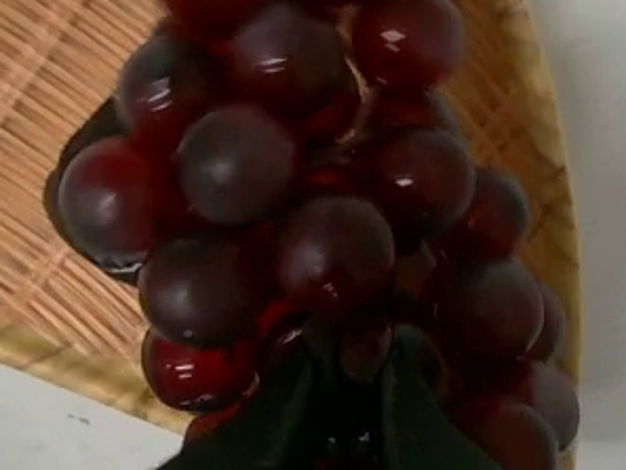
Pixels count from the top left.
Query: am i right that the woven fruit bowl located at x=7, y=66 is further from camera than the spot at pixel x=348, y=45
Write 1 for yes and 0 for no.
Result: 1
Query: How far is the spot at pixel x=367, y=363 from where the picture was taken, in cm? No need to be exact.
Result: about 14 cm
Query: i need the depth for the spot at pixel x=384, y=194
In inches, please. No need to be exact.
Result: about 6 in
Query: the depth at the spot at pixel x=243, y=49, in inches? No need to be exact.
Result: about 6 in
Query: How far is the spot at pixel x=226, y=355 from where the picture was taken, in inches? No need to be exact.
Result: about 6 in
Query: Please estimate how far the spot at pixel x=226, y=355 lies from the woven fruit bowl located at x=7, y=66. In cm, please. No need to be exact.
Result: about 14 cm
